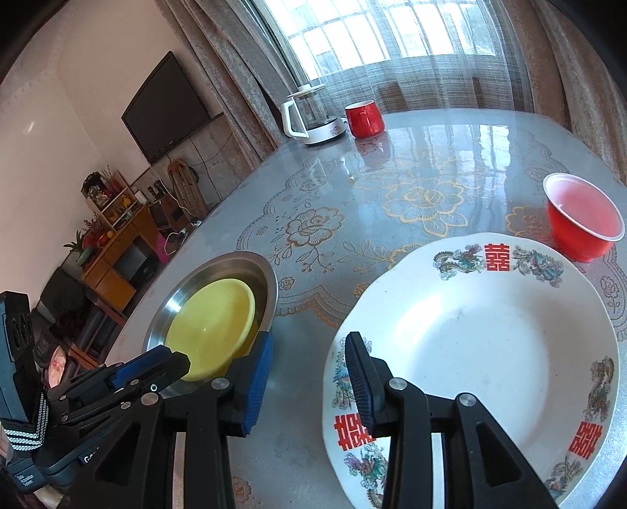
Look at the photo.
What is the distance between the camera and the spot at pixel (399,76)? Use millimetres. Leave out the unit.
695
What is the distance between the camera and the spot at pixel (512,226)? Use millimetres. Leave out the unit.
193
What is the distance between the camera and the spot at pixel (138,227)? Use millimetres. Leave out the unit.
2164
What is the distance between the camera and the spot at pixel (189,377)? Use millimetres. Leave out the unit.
177
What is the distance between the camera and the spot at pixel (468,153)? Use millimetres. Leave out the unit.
319
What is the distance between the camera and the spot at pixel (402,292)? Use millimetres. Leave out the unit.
152
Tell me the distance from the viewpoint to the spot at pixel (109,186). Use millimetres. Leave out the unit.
2054
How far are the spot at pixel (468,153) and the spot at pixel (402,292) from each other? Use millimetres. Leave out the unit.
358
